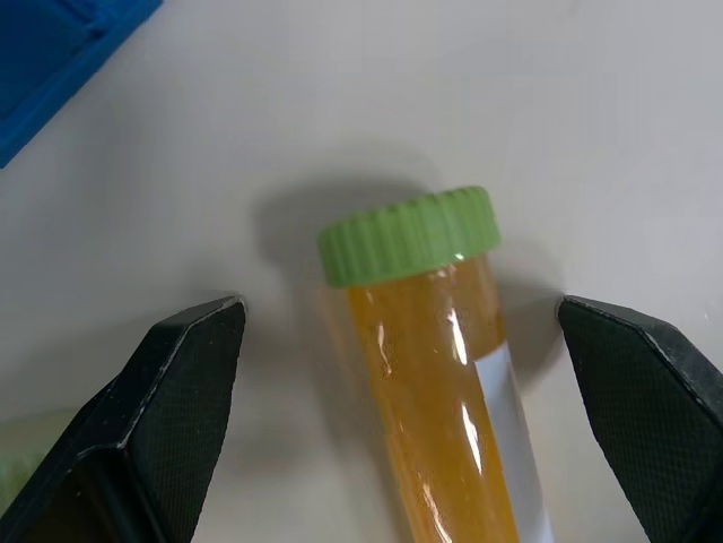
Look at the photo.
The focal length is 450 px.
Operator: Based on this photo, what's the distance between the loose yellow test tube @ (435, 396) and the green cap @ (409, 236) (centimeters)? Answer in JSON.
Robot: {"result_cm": 3.0}
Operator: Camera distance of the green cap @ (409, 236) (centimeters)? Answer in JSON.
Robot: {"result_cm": 7.9}
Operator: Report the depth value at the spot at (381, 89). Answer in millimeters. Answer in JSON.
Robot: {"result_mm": 98}
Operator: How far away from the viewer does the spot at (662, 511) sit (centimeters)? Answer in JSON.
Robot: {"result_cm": 6.6}
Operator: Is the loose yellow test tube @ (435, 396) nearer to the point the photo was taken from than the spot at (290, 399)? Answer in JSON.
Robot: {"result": true}
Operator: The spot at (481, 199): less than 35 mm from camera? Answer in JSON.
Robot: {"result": false}
